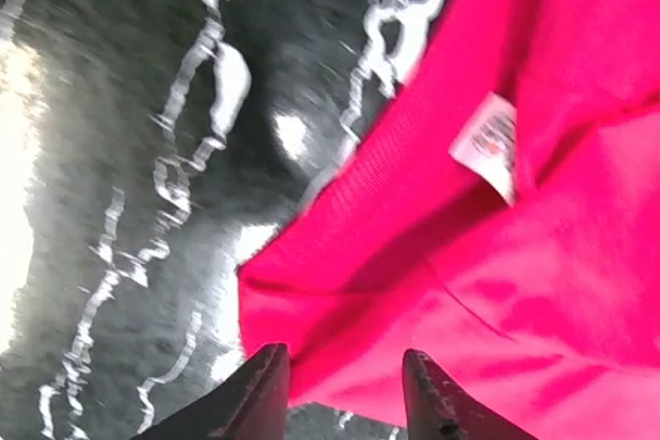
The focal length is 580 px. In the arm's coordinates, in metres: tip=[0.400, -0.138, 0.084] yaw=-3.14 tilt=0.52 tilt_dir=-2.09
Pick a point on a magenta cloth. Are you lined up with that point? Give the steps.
Magenta cloth: at (633, 312)
Spot straight below the gripper: (294, 267)
Offset right in the picture ≈ 0.145 m
Offset up in the picture ≈ -0.030 m
Picture right, in the arm's axes = (cos(yaw), sin(yaw)) = (cos(-3.14), sin(-3.14)) = (-1.000, -0.002)
Picture up, in the arm's axes = (-sin(yaw), cos(yaw)) = (0.002, -1.000)
Move = offset right · picture right + offset up · picture up = 0.145 · (-1.000, -0.002) + (-0.030) · (0.002, -1.000) = (-0.145, 0.030) m
Goal = tip + move = (0.400, -0.138) + (-0.145, 0.030) = (0.255, -0.108) m
Distance to move = √((-0.145)² + 0.030²) = 0.148 m
Lined up (within 0.02 m)? 0.148 ≥ 0.02, so no
